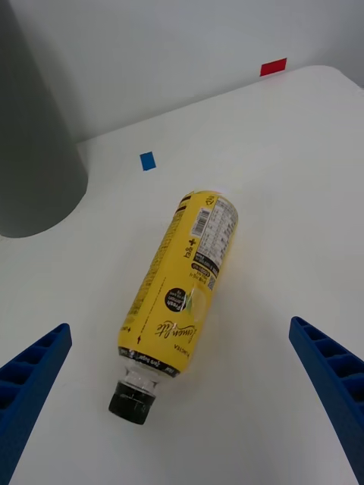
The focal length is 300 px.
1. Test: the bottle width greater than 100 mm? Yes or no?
no
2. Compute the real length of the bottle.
204 mm
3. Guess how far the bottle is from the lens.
237 mm
